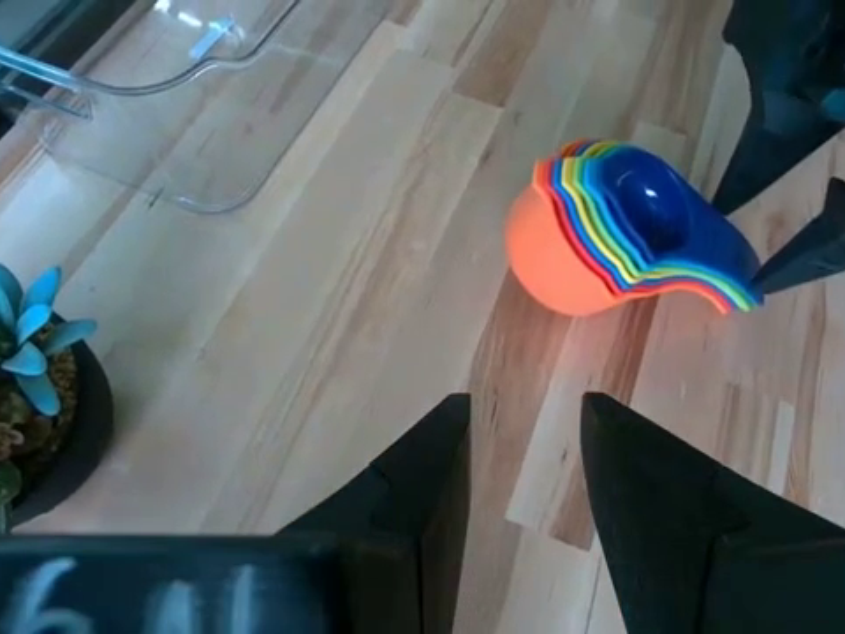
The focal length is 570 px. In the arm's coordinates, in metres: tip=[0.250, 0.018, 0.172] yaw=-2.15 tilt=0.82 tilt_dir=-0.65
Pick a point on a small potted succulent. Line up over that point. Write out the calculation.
Small potted succulent: pixel (13, 402)
Where the gripper would land: (476, 537)
Gap right in the image ~ -0.169 m
Gap up in the image ~ 0.033 m
Image right, in the arm's axes = (cos(yaw), sin(yaw)) = (cos(-2.15), sin(-2.15)) = (-0.547, -0.837)
Image up, in the arm's axes = (-sin(yaw), cos(yaw)) = (0.837, -0.547)
Move = gap right * image right + gap up * image up = -0.169 * (-0.547, -0.837) + 0.033 * (0.837, -0.547) = (0.120, 0.123) m
Target = tip + move = (0.250, 0.018) + (0.120, 0.123) = (0.370, 0.141) m
Distance to move = sqrt(0.120**2 + 0.123**2) = 0.172 m
Already lined up (within 0.02 m)? 0.172 >= 0.02, so no
